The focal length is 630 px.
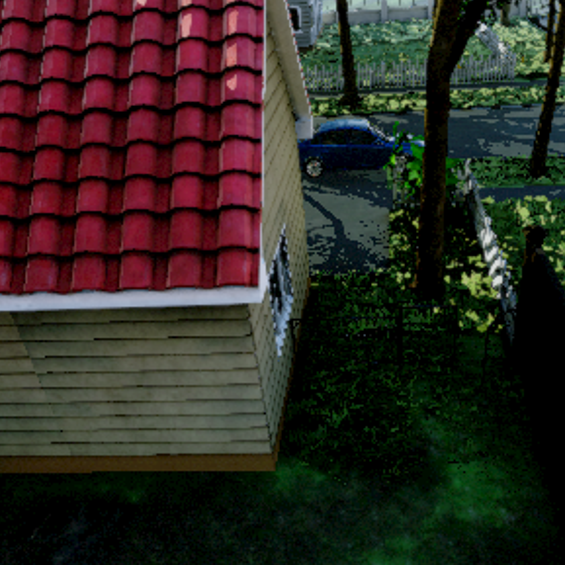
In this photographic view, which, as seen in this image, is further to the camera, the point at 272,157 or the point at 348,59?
the point at 348,59

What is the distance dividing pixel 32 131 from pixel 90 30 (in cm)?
140

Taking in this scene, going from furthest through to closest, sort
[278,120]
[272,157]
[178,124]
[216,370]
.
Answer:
[278,120]
[272,157]
[216,370]
[178,124]

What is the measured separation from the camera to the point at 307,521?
26.1 feet

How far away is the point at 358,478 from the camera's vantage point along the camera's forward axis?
27.9 ft

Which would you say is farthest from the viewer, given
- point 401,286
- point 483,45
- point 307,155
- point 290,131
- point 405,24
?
point 405,24

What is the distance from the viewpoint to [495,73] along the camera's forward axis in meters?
30.6

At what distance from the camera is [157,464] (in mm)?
9160

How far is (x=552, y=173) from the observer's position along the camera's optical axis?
19.2 meters

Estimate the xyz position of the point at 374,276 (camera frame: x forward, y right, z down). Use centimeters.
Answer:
(1376, 202, -6)

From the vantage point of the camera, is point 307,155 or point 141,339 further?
point 307,155

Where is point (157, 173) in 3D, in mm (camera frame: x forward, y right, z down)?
(7601, -1396, -1173)

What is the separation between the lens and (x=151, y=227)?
7.37m

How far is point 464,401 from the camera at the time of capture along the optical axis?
31.9ft

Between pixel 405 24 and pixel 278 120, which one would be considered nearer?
pixel 278 120

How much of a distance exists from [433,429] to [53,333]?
556 cm

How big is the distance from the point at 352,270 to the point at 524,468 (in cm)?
685

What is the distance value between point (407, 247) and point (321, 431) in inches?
274

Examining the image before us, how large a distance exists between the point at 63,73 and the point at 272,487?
584 cm

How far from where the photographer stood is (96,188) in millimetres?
7594

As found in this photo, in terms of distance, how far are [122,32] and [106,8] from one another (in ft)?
1.02

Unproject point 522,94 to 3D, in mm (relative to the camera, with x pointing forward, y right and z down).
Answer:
(28377, 10523, -7934)

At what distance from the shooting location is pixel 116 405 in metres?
8.70
